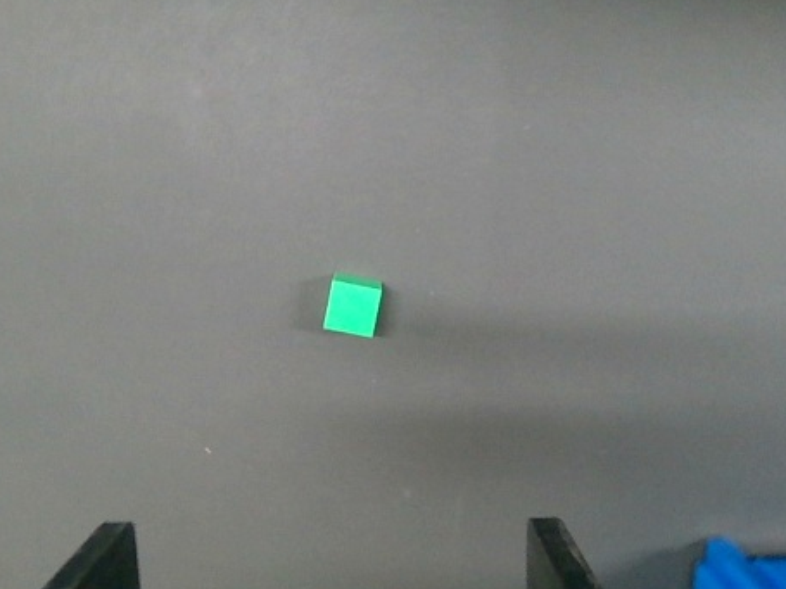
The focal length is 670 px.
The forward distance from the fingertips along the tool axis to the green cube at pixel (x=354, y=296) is 12.4 inches.
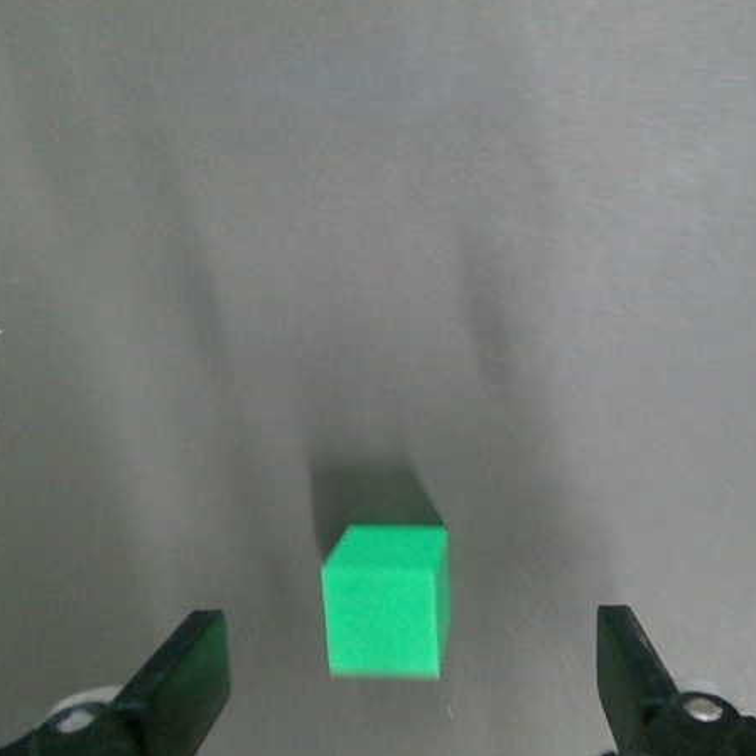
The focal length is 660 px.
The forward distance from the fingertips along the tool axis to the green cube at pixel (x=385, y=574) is 1.4 inches.
